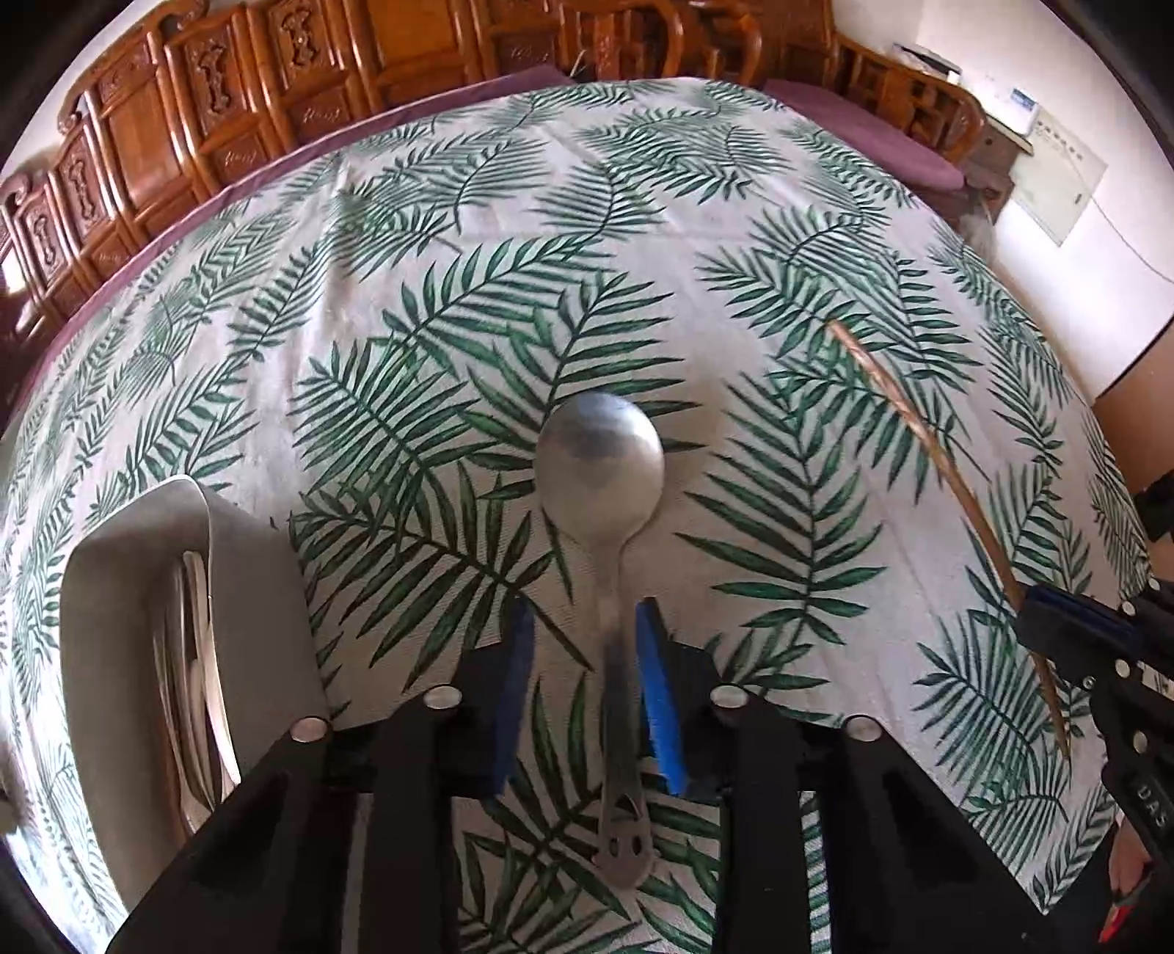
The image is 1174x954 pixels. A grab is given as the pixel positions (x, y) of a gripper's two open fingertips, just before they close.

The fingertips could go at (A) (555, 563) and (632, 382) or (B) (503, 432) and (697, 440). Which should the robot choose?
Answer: B

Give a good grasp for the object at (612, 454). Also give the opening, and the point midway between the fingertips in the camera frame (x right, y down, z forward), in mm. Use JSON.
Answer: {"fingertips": [[490, 471], [704, 458]], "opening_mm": 74, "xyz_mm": [4, -12, 154]}

